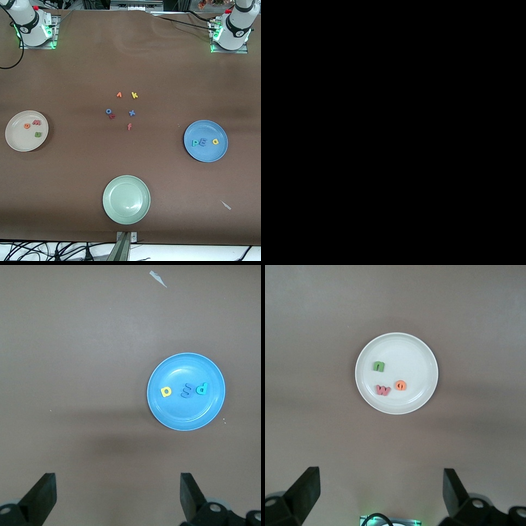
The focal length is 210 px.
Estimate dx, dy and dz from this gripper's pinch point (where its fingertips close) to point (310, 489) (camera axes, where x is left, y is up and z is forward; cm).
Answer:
(4.5, 0.1, -3.1)

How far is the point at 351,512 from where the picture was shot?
66.1 cm

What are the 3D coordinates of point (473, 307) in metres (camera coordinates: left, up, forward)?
(-0.177, 0.202, 0.477)

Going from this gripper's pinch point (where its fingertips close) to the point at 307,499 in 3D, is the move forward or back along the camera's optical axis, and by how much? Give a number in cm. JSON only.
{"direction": "back", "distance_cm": 3.5}

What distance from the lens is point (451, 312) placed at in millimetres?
482

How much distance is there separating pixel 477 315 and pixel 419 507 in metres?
0.57

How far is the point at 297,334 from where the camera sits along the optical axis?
0.51 m

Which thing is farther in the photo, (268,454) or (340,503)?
(340,503)

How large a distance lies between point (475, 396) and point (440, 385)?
95 mm

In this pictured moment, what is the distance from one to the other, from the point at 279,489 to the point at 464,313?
28.29 inches

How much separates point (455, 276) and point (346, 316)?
0.855 ft

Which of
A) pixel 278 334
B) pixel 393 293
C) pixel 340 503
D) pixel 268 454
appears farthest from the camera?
pixel 340 503

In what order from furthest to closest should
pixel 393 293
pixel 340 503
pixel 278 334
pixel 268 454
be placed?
pixel 340 503 → pixel 268 454 → pixel 278 334 → pixel 393 293

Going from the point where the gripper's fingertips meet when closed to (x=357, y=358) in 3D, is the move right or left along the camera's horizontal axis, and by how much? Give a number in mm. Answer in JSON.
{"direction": "left", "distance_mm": 83}

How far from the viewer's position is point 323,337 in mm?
505

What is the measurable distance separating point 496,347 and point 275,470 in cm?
70.1

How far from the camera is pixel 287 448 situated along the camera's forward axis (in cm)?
59.8

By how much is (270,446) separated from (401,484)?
39.5 cm

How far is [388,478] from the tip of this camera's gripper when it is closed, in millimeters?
490

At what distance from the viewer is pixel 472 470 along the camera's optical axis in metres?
0.60

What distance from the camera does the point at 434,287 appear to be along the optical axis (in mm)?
467

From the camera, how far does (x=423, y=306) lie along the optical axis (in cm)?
48.0

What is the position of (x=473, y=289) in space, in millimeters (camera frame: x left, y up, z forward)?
(-174, 238, 466)

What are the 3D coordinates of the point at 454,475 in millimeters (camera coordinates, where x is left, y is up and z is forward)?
(-37, -51, 133)

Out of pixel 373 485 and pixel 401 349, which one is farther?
pixel 373 485

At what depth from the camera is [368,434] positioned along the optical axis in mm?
578

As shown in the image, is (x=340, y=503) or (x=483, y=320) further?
(x=340, y=503)
